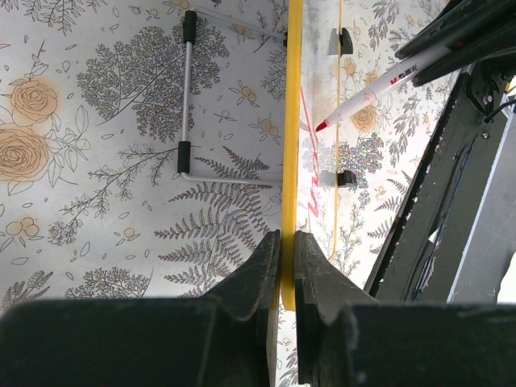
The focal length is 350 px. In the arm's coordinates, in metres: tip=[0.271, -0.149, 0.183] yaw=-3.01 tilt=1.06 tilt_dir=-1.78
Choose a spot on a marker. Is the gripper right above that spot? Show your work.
Marker: pixel (389, 82)
Spot straight below the gripper: (193, 234)
Offset right in the picture ≈ 0.052 m
Offset up in the picture ≈ 0.080 m
Picture right, in the arm's axes = (cos(yaw), sin(yaw)) = (cos(-3.01), sin(-3.01)) = (-0.991, -0.131)
Picture up, in the arm's axes = (-sin(yaw), cos(yaw)) = (0.131, -0.991)
Move = offset right · picture right + offset up · picture up = 0.052 · (-0.991, -0.131) + 0.080 · (0.131, -0.991) = (-0.041, -0.086) m
New position = tip + move = (0.271, -0.149) + (-0.041, -0.086) = (0.230, -0.235) m
Length of the move = √((-0.041)² + (-0.086)²) = 0.095 m
Lined up (within 0.02 m)? 0.095 ≥ 0.02, so no
